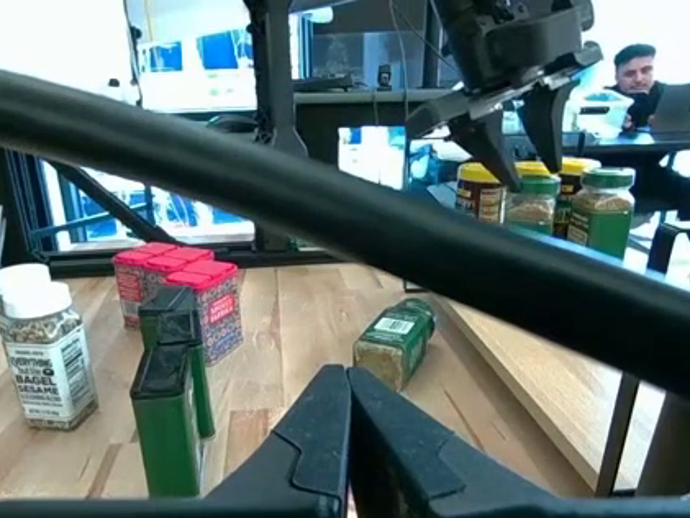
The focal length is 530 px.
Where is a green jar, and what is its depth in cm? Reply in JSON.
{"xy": [528, 213], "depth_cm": 54.2}
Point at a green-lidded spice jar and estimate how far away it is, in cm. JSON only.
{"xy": [390, 345], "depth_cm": 43.0}
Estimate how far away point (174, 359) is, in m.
0.250
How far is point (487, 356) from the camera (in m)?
0.434
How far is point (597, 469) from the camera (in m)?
0.295
